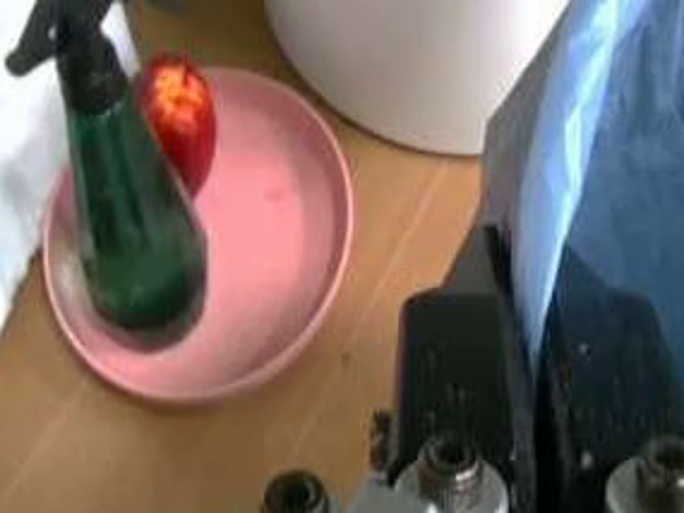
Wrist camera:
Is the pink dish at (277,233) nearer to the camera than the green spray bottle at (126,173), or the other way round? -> The green spray bottle.
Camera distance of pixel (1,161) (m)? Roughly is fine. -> Around 0.51 metres.
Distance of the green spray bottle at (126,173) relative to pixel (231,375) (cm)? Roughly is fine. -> Around 13 centimetres.
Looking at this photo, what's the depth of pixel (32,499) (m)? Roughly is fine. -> Around 0.50 metres.
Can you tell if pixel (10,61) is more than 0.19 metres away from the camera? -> Yes.
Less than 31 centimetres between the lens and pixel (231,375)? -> No.
